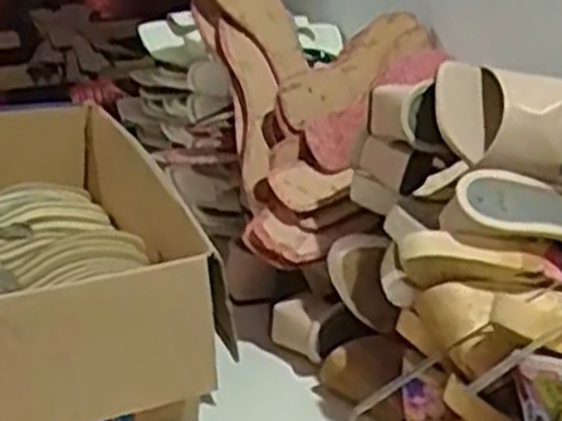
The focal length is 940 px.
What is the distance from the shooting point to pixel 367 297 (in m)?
0.84

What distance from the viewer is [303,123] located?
917mm

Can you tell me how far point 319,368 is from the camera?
0.89 metres

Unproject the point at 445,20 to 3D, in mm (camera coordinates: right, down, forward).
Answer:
(182, -210, 1052)

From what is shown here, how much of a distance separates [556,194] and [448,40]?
33.6 cm

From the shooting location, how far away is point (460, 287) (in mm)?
739

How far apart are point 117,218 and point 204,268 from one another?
0.26 m

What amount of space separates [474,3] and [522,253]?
0.42 metres

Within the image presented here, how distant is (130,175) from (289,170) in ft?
0.58

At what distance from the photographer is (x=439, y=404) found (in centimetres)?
78.3

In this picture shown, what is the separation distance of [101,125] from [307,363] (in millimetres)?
320

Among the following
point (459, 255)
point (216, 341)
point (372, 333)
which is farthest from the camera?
point (372, 333)

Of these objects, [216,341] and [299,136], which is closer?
[216,341]

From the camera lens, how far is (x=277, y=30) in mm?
957

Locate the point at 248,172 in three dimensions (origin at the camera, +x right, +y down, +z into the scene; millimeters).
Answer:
(-33, -38, 959)

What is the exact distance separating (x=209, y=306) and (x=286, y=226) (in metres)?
0.13

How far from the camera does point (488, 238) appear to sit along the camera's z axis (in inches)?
28.65

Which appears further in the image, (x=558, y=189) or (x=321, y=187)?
(x=321, y=187)

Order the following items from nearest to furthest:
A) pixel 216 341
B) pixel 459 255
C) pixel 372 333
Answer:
pixel 459 255 → pixel 216 341 → pixel 372 333

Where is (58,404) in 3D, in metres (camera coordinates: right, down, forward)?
(-0.185, 0.161, 0.781)

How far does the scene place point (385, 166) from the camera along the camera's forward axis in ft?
2.75

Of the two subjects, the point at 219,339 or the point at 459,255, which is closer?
the point at 459,255

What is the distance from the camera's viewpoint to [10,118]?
3.145ft
